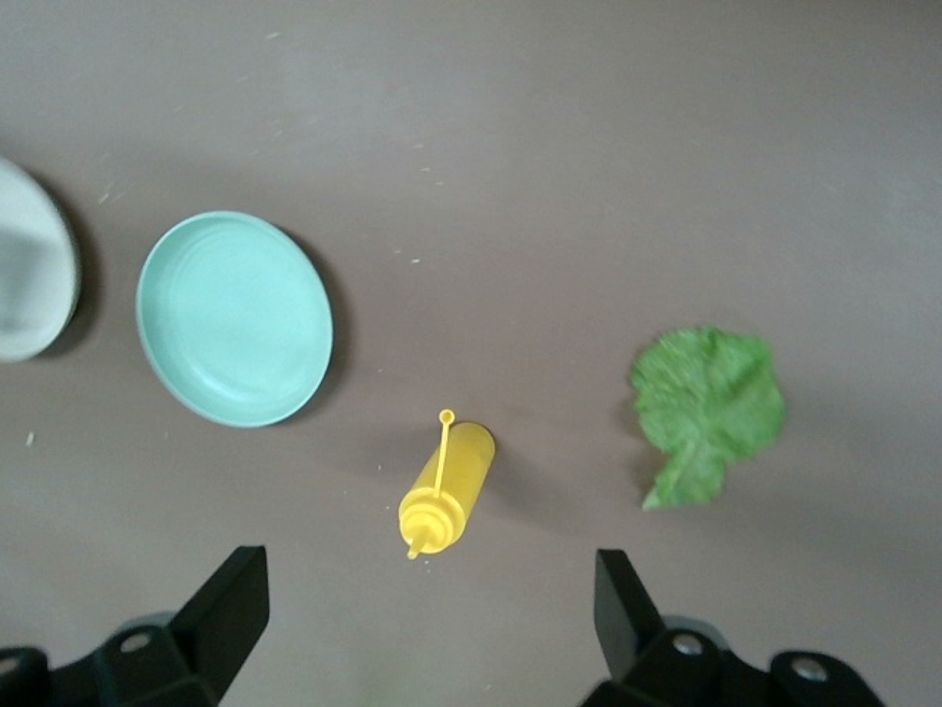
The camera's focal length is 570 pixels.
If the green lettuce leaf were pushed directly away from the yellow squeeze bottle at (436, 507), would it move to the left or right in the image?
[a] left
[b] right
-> b
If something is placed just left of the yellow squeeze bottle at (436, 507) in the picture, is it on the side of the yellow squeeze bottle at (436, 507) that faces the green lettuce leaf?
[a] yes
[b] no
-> b
